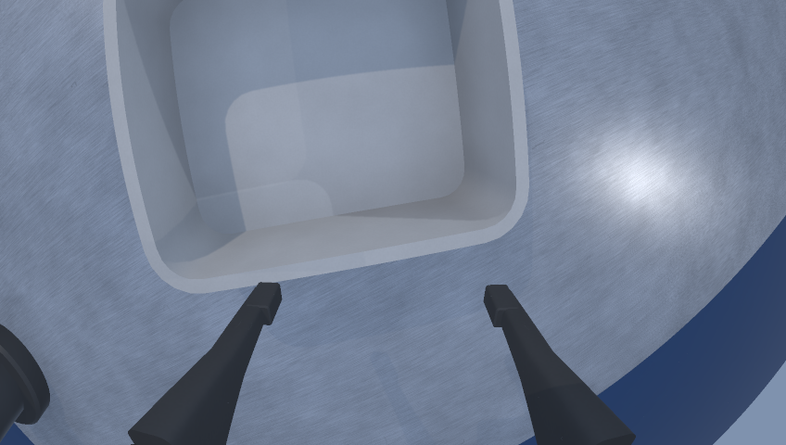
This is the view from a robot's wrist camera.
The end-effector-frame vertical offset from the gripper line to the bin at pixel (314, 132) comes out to 4.1 cm up.
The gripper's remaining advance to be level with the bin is 7.6 cm.
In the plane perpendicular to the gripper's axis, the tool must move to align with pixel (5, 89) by 22.5 cm left and 9.1 cm up.
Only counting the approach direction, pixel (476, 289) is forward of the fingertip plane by 8.5 cm.
